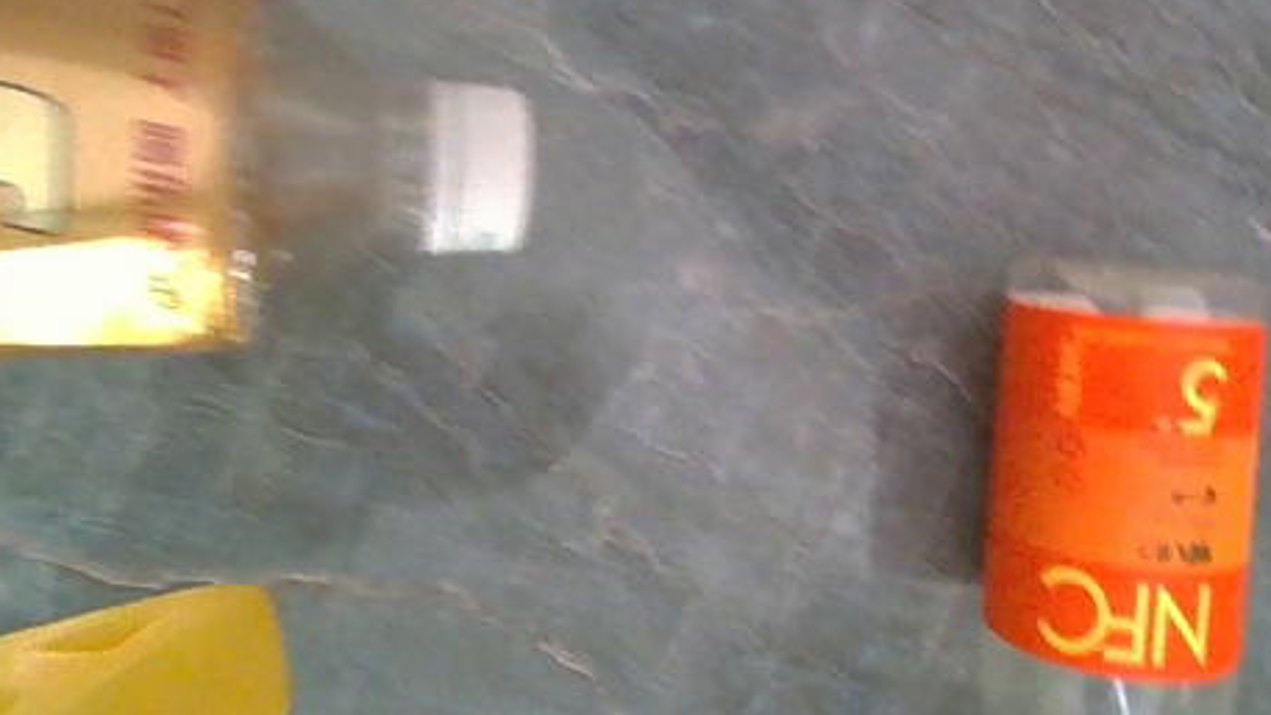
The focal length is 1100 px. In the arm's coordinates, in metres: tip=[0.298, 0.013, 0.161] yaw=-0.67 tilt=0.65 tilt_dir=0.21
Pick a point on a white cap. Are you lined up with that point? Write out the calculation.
White cap: at (485, 134)
Spot straight below the gripper: (510, 402)
Gap right in the image ~ -0.012 m
Gap up in the image ~ 0.052 m
Image right, in the arm's axes = (cos(yaw), sin(yaw)) = (cos(-0.67), sin(-0.67)) = (0.784, -0.621)
Image up, in the arm's axes = (-sin(yaw), cos(yaw)) = (0.621, 0.784)
Move = gap right * image right + gap up * image up = -0.012 * (0.784, -0.621) + 0.052 * (0.621, 0.784) = (0.023, 0.048) m
Target = tip + move = (0.298, 0.013) + (0.023, 0.048) = (0.321, 0.061) m
Length of the move = sqrt(0.023**2 + 0.048**2) = 0.053 m
Lined up (within 0.02 m)? 0.053 >= 0.02, so no
